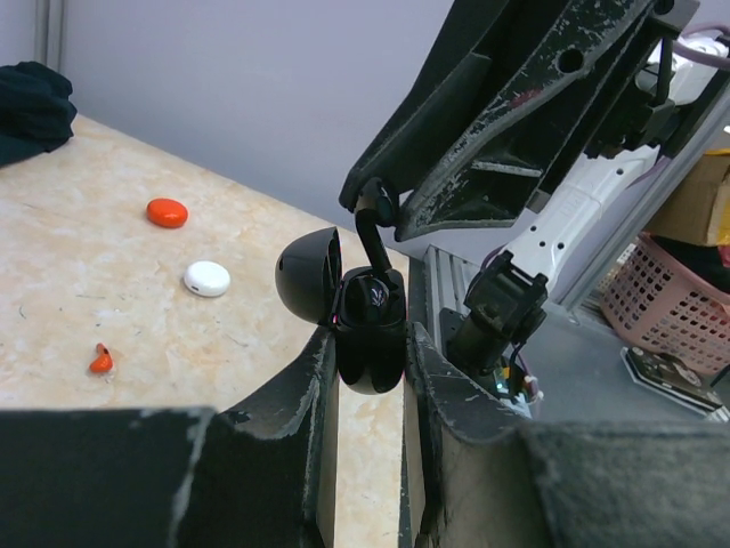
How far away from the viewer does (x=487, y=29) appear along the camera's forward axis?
15.0 cm

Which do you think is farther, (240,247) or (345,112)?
(345,112)

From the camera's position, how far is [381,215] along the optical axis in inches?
5.03

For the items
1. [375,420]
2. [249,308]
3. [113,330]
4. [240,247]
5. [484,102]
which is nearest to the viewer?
[484,102]

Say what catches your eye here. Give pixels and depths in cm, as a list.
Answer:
- orange puck (167, 212): 55.7 cm
- white puck (207, 277): 48.6 cm
- table (137, 308): 43.5 cm
- black charging case (372, 329): 12.1 cm
- black earbud (367, 226): 13.3 cm

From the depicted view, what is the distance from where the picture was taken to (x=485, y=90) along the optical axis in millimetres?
163

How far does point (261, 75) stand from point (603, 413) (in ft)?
2.42

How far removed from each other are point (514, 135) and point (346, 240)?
22.62 inches

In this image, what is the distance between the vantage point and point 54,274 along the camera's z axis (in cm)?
42.7

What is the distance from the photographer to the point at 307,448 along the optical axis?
0.07 meters

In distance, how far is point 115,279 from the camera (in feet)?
1.49

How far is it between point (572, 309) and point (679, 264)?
0.20 m

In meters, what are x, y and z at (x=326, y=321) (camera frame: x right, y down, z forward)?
(-0.013, 0.013, 0.128)

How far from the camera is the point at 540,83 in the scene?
0.459 ft

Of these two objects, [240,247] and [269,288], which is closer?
[269,288]

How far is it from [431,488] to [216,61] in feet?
2.62

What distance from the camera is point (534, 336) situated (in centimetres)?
73.1

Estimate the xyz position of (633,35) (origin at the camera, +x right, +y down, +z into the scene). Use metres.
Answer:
(0.090, -0.082, 0.151)
